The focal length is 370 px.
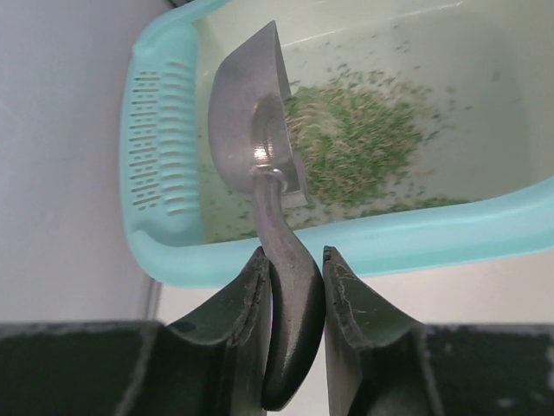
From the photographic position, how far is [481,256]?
0.964 ft

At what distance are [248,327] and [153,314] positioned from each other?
48.0cm

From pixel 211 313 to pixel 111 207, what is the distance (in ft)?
1.47

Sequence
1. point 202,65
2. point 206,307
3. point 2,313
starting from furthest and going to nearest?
point 202,65, point 2,313, point 206,307

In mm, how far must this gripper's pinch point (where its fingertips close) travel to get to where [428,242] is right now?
168

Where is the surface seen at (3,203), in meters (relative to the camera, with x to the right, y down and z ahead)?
(-0.258, -0.004, 0.369)

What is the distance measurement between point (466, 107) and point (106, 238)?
46.0cm

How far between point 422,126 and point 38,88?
0.41m

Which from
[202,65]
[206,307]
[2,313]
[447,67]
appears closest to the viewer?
[206,307]

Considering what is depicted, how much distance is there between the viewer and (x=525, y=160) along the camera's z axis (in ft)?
1.22

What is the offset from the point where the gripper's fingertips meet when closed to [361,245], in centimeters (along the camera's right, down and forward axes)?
(5.6, 1.1, 13.3)

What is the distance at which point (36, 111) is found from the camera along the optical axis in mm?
388

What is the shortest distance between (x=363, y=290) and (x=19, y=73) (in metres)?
0.41

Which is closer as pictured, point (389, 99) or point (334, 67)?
point (389, 99)

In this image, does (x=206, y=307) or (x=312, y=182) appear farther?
(x=312, y=182)

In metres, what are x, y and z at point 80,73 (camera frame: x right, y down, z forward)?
(-0.216, -0.149, 0.426)

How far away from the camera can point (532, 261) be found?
359 millimetres

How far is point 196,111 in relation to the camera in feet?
1.44

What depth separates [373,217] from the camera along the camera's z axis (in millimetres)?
269

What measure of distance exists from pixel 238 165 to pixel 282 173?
19mm

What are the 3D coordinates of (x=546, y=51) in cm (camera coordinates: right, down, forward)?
(27.6, -16.0, 35.9)

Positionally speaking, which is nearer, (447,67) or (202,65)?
(447,67)

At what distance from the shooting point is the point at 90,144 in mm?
448

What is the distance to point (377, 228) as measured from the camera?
0.27m

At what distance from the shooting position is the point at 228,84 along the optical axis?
0.17 metres

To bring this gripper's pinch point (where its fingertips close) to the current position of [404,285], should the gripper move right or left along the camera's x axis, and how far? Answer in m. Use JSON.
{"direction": "right", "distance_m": 0.132}

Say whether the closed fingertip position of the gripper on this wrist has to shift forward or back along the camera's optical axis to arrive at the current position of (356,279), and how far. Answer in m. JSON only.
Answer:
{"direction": "back", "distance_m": 0.046}
